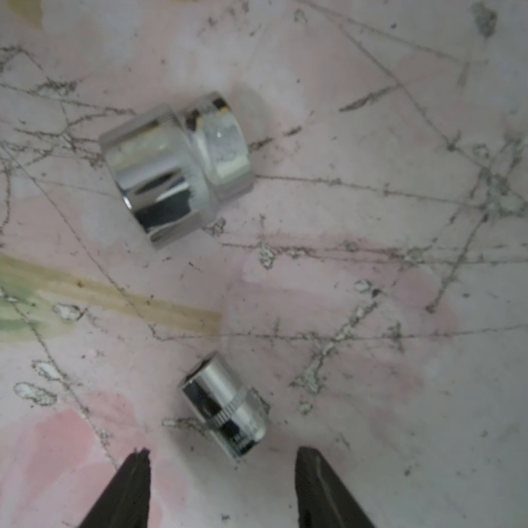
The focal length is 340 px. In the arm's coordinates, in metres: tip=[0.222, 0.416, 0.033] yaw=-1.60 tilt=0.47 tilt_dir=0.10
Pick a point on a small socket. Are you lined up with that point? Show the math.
Small socket: pixel (225, 404)
Where the gripper would land: (225, 438)
Offset right in the image: about 0.001 m
Offset up in the image: about 0.017 m
Image right, in the arm's axes = (cos(yaw), sin(yaw)) = (cos(-1.60), sin(-1.60)) = (-0.029, -1.000)
Image up, in the arm's axes = (-sin(yaw), cos(yaw)) = (1.000, -0.029)
Move = offset right * image right + offset up * image up = 0.001 * (-0.029, -1.000) + 0.017 * (1.000, -0.029) = (0.017, -0.001) m
Target = tip + move = (0.222, 0.416) + (0.017, -0.001) = (0.239, 0.415) m
Distance to move = sqrt(0.017^2 + (-0.001)^2) = 0.017 m
Lined up (within 0.02 m)? 0.017 < 0.02, so yes
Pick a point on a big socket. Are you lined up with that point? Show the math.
Big socket: pixel (177, 165)
Where the gripper would land: (225, 438)
Offset right in the image: about -0.010 m
Offset up in the image: about 0.076 m
Image right, in the arm's axes = (cos(yaw), sin(yaw)) = (cos(-1.60), sin(-1.60)) = (-0.029, -1.000)
Image up, in the arm's axes = (-sin(yaw), cos(yaw)) = (1.000, -0.029)
Move = offset right * image right + offset up * image up = -0.010 * (-0.029, -1.000) + 0.076 * (1.000, -0.029) = (0.076, 0.008) m
Target = tip + move = (0.222, 0.416) + (0.076, 0.008) = (0.298, 0.424) m
Distance to move = sqrt(0.076^2 + 0.008^2) = 0.076 m
Lined up (within 0.02 m)? 0.076 >= 0.02, so no
